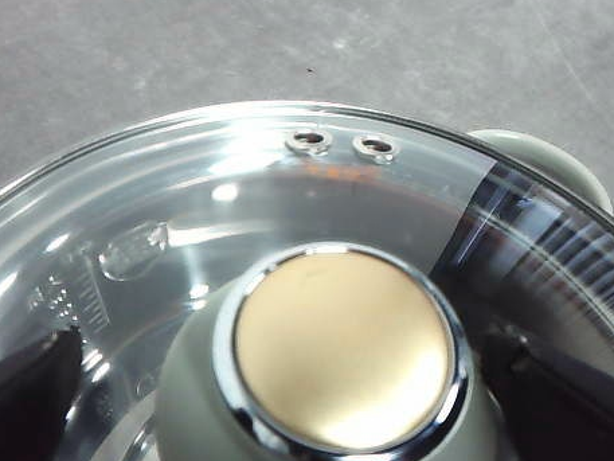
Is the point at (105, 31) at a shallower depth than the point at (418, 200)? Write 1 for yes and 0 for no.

0

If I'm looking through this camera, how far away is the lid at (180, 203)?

7.8 inches

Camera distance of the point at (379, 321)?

4.3 inches

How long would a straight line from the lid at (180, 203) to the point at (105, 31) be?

12.0 inches

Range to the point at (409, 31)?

18.8 inches

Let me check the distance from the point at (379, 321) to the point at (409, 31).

16.2 inches

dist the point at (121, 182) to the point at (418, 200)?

3.8 inches

